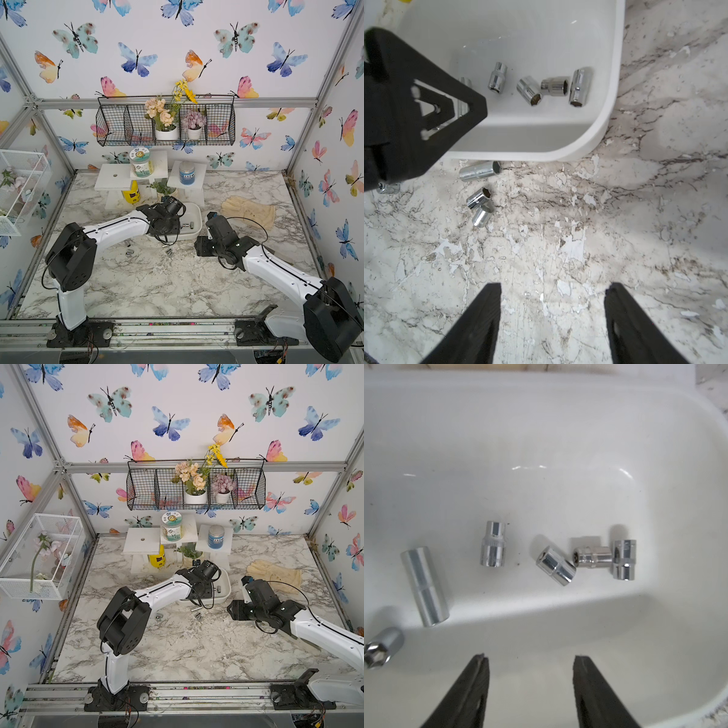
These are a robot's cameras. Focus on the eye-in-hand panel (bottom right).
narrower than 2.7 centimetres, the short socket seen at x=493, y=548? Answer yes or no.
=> Yes.
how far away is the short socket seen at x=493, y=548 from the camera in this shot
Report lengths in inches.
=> 5.8 inches.
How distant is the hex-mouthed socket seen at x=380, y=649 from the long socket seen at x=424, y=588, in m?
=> 0.045 metres.
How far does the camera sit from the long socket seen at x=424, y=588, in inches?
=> 5.3 inches.
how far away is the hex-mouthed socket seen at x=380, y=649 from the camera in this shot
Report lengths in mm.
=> 131 millimetres.
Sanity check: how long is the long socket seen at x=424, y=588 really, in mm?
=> 49 millimetres.
